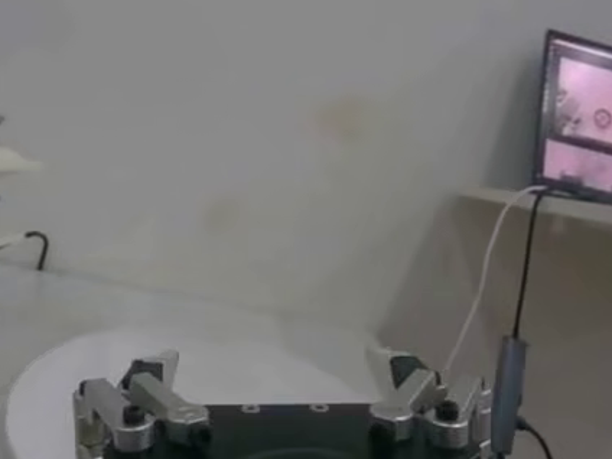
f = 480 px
**Find the distance between the spot at pixel column 524, row 33 and the camera. Reply in plain English.**
The distance from the camera to the spot at pixel column 524, row 33 is 78.4 cm.

**What is the true 3D distance from the spot at pixel column 62, row 188 to the spot at pixel column 580, row 119? Reply in plain English.**
distance from the spot at pixel column 62, row 188 to the spot at pixel column 580, row 119 is roughly 78.4 cm

**Let me know how far beyond the spot at pixel column 62, row 188 the spot at pixel column 466, row 84 sits along the viewing direction. Reply in plain English.**
Relative to the spot at pixel column 62, row 188, the spot at pixel column 466, row 84 is further back by 10.8 cm.

**Checking: how far is the spot at pixel column 224, row 383 from my camera right now? Reply in plain English.**
The z-distance from the camera to the spot at pixel column 224, row 383 is 46.4 cm.

